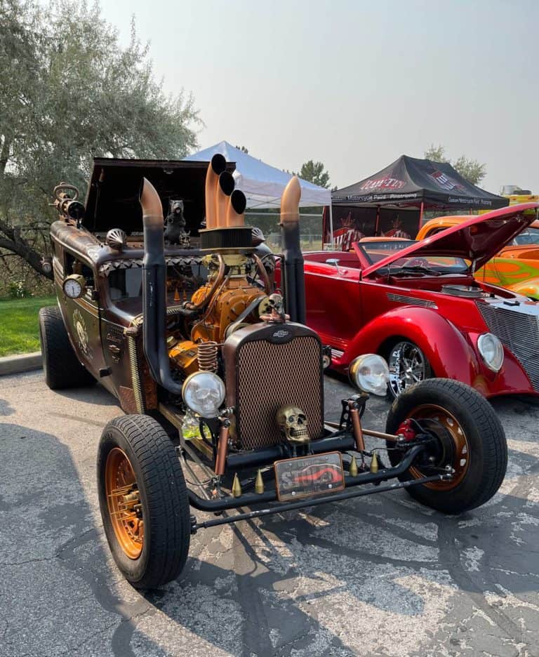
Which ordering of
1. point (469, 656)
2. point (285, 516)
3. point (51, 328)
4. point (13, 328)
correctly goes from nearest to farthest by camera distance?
point (469, 656) < point (285, 516) < point (51, 328) < point (13, 328)

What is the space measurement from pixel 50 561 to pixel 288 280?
7.22 feet

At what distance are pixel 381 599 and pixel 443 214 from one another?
993 inches

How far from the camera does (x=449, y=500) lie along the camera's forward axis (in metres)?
3.26

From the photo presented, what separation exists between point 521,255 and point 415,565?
6385mm

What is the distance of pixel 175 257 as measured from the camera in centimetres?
461

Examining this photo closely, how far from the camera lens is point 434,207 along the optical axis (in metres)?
16.8

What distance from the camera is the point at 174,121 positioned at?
599 inches

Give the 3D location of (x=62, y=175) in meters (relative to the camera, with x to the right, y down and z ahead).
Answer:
(-4.77, -3.54, 12.76)

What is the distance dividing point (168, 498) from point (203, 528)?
88 cm

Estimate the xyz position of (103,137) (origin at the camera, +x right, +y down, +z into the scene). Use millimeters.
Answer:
(-4139, -4751, 13797)

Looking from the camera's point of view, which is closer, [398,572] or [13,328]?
[398,572]

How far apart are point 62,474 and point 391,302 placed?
359 cm

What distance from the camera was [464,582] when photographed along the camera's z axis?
9.11 ft

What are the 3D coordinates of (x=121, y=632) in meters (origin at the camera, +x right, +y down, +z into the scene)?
(-0.65, 1.34, 2.44)

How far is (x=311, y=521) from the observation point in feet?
11.0

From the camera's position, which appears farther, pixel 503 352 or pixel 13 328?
pixel 13 328

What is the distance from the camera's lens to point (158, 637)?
2.40 meters

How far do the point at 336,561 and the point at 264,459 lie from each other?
2.19ft

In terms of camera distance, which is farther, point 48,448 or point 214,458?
point 48,448

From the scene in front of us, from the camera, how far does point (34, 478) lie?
12.9 feet

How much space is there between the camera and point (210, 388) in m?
2.86

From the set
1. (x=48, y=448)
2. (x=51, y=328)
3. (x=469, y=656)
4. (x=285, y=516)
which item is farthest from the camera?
(x=51, y=328)
